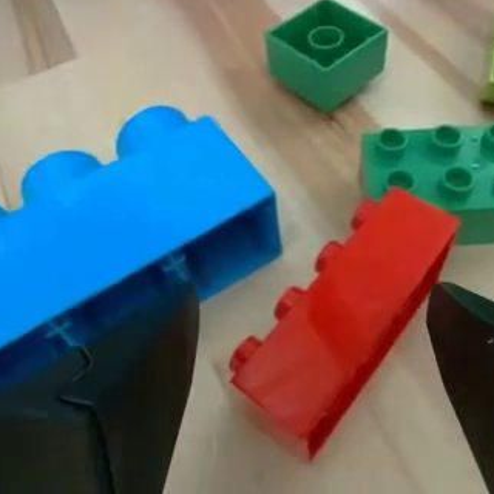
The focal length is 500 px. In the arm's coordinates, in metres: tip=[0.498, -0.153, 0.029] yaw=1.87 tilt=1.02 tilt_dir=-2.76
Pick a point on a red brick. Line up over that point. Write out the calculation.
Red brick: at (340, 323)
Going straight down, the gripper lands at: (320, 319)
Error right in the picture ≈ 0.004 m
Error up in the picture ≈ -0.001 m
Picture right, in the arm's axes = (cos(yaw), sin(yaw)) = (cos(1.87), sin(1.87)) = (-0.295, 0.956)
Picture up, in the arm's axes = (-sin(yaw), cos(yaw)) = (-0.956, -0.295)
Move = error right × picture right + error up × picture up = 0.004 × (-0.295, 0.956) + (-0.001) × (-0.956, -0.295) = (0.000, 0.004) m
New position = tip + move = (0.498, -0.153) + (0.000, 0.004) = (0.498, -0.149) m
Distance to move = √(0.000² + 0.004²) = 0.004 m
Lined up to begin with (within 0.02 m)? 0.004 < 0.02, so yes
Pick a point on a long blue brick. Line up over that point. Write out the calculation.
Long blue brick: at (40, 272)
Going straight down, the gripper lands at: (320, 319)
Error right in the picture ≈ -0.068 m
Error up in the picture ≈ 0.014 m
Picture right, in the arm's axes = (cos(yaw), sin(yaw)) = (cos(1.87), sin(1.87)) = (-0.295, 0.956)
Picture up, in the arm's axes = (-sin(yaw), cos(yaw)) = (-0.956, -0.295)
Move = error right × picture right + error up × picture up = -0.068 × (-0.295, 0.956) + 0.014 × (-0.956, -0.295) = (0.007, -0.069) m
New position = tip + move = (0.498, -0.153) + (0.007, -0.069) = (0.505, -0.222) m
Distance to move = √(0.007² + (-0.069)²) = 0.069 m
Lined up to begin with (within 0.02 m)? 0.069 ≥ 0.02, so no
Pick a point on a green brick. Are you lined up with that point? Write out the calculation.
Green brick: at (479, 178)
Going straight down, the gripper lands at: (320, 319)
Error right in the picture ≈ 0.047 m
Error up in the picture ≈ 0.045 m
Picture right, in the arm's axes = (cos(yaw), sin(yaw)) = (cos(1.87), sin(1.87)) = (-0.295, 0.956)
Picture up, in the arm's axes = (-sin(yaw), cos(yaw)) = (-0.956, -0.295)
Move = error right × picture right + error up × picture up = 0.047 × (-0.295, 0.956) + 0.045 × (-0.956, -0.295) = (-0.057, 0.032) m
New position = tip + move = (0.498, -0.153) + (-0.057, 0.032) = (0.441, -0.121) m
Distance to move = √((-0.057)² + 0.032²) = 0.065 m
Lined up (within 0.02 m)? 0.065 ≥ 0.02, so no
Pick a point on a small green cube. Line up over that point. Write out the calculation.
Small green cube: at (326, 51)
Going straight down, the gripper lands at: (320, 319)
Error right in the picture ≈ 0.007 m
Error up in the picture ≈ 0.108 m
Picture right, in the arm's axes = (cos(yaw), sin(yaw)) = (cos(1.87), sin(1.87)) = (-0.295, 0.956)
Picture up, in the arm's axes = (-sin(yaw), cos(yaw)) = (-0.956, -0.295)
Move = error right × picture right + error up × picture up = 0.007 × (-0.295, 0.956) + 0.108 × (-0.956, -0.295) = (-0.105, -0.025) m
New position = tip + move = (0.498, -0.153) + (-0.105, -0.025) = (0.393, -0.178) m
Distance to move = √((-0.105)² + (-0.025)²) = 0.108 m
Lined up to begin with (within 0.02 m)? 0.108 ≥ 0.02, so no
